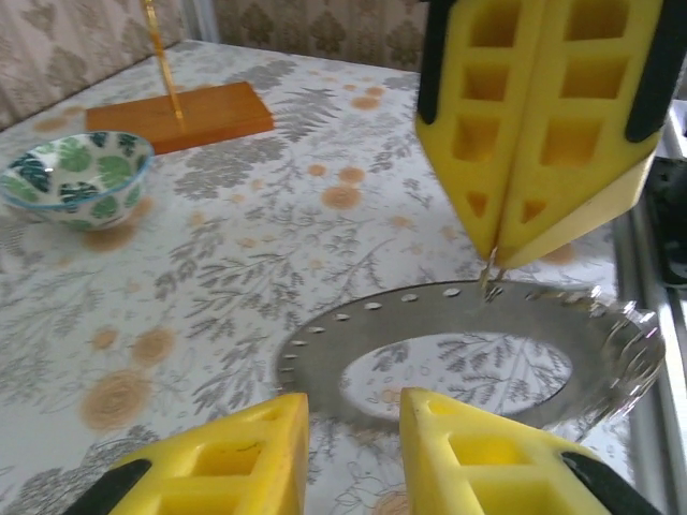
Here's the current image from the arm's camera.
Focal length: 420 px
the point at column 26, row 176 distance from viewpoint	37 cm
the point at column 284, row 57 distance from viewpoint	70 cm
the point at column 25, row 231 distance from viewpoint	38 cm
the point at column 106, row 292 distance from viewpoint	33 cm
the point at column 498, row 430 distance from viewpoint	7 cm
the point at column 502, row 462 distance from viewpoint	7 cm
